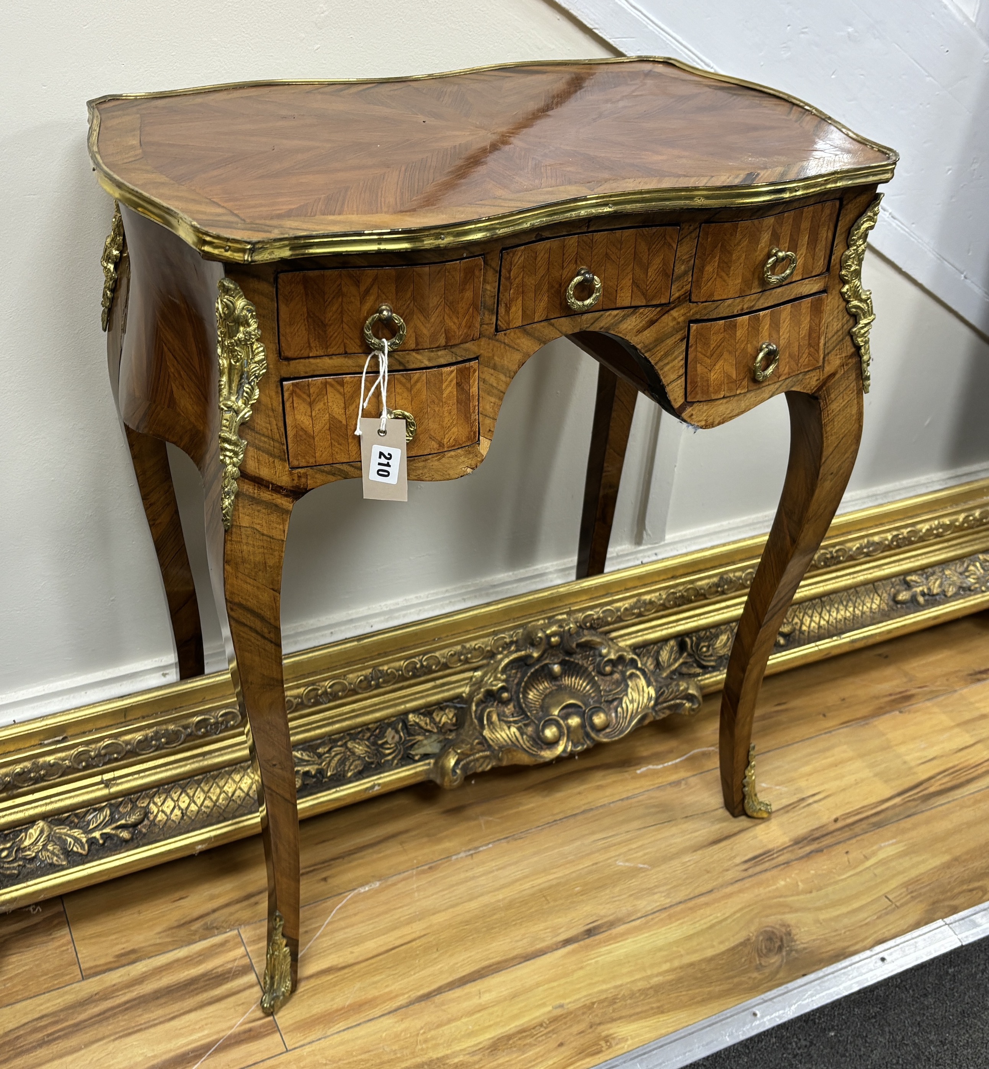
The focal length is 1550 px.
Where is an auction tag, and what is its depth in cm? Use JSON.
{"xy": [384, 461], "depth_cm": 120.9}
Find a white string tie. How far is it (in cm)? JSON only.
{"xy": [375, 384], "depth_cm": 118.6}
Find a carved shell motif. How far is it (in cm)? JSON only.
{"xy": [557, 701], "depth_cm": 175.4}
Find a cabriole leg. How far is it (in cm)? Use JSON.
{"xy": [263, 706], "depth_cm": 130.5}
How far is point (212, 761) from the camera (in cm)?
165.0
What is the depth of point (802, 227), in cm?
130.8
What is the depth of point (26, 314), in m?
1.475
